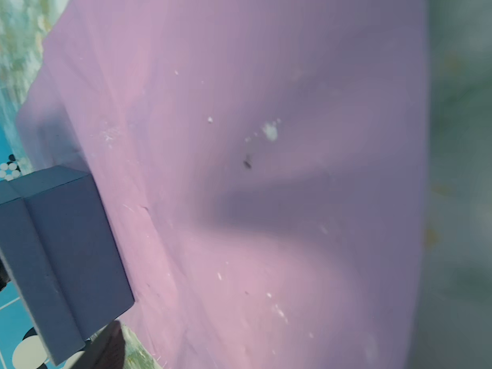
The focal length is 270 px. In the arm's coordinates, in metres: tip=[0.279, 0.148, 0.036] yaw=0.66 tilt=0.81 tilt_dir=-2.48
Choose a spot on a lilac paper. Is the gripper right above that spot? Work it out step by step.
Lilac paper: pixel (232, 79)
Going straight down, the gripper lands at: (253, 291)
Gap right in the image ≈ -0.013 m
Gap up in the image ≈ 0.077 m
Image right, in the arm's axes = (cos(yaw), sin(yaw)) = (cos(0.66), sin(0.66)) = (0.790, 0.613)
Image up, in the arm's axes = (-sin(yaw), cos(yaw)) = (-0.613, 0.790)
Move = gap right × image right + gap up × image up = -0.013 × (0.790, 0.613) + 0.077 × (-0.613, 0.790) = (-0.057, 0.053) m
Target = tip + move = (0.279, 0.148) + (-0.057, 0.053) = (0.222, 0.201) m
Length of the move = √((-0.057)² + 0.053²) = 0.078 m
Lined up (within 0.02 m)? 0.078 ≥ 0.02, so no
